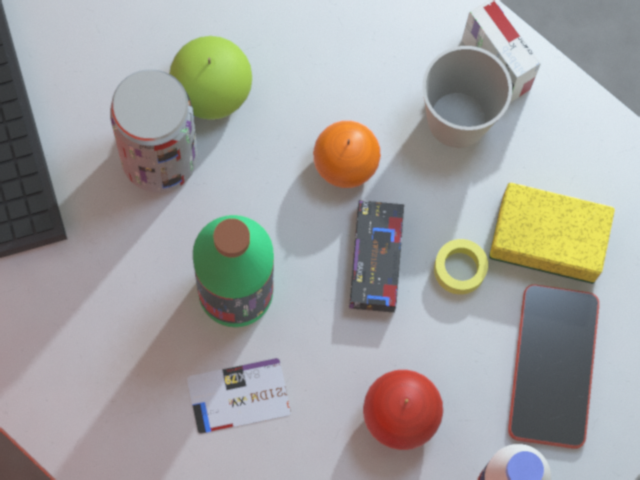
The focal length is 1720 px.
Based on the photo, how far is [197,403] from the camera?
1.555 metres

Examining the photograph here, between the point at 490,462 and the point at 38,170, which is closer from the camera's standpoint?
the point at 490,462

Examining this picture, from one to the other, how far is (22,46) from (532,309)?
545 mm

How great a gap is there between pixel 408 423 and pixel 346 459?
83mm

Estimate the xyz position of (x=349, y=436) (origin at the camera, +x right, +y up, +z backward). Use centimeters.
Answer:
(2.7, -17.7, -155.1)

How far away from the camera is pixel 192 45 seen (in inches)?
62.40

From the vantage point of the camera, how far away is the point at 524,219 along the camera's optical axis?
1573mm

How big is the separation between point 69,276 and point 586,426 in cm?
49.1

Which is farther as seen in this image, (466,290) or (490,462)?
(466,290)

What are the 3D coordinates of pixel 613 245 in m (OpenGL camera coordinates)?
(0.274, -0.005, -1.609)

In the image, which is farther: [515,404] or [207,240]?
[515,404]

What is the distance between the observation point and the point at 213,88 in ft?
5.155

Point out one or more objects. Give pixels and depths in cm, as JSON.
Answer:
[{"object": "sponge", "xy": [552, 233], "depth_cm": 157.0}]

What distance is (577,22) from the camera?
2362mm

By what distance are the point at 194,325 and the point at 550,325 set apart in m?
0.326

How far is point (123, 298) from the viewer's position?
5.187ft

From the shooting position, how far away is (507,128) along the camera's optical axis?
1.639 meters

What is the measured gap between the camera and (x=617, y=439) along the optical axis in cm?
155.7
